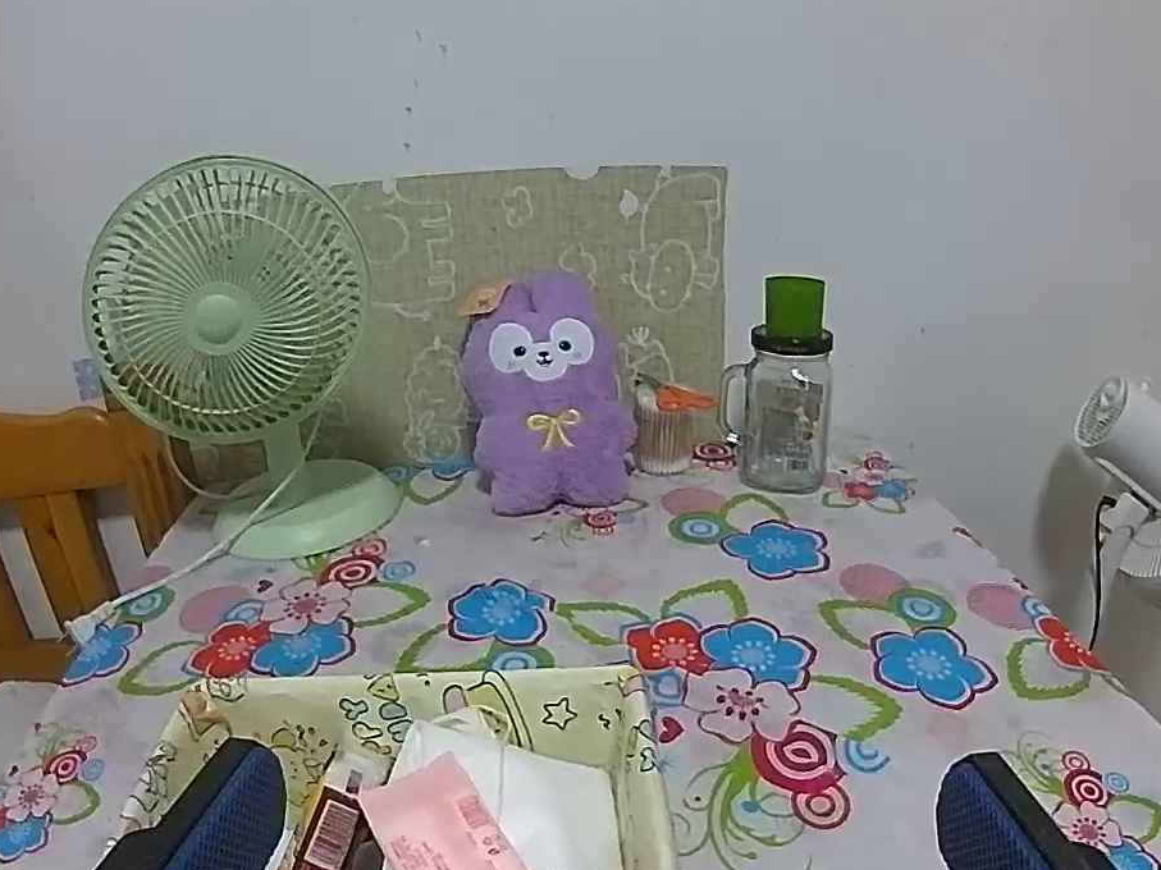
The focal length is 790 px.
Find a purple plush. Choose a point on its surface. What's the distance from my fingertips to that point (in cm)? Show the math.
Where the fingertips would meet: at (604, 727), depth ≈ 13.1 cm
Purple plush: at (536, 358), depth ≈ 66.3 cm
Ahead = object depth − fingertip depth = 66.3 − 13.1 = 53.2 cm
Right of the fingertips ≈ -5.9 cm
Down from the fingertips ≈ -17.4 cm
Total distance = √(ahead² + right² + down²) = √(53.2² + (-5.9)² + (-17.4)²) = 56.3 cm
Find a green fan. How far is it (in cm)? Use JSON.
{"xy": [231, 271], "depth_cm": 47.4}
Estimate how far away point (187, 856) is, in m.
0.080
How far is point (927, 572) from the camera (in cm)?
56.0
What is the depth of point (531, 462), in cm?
65.4
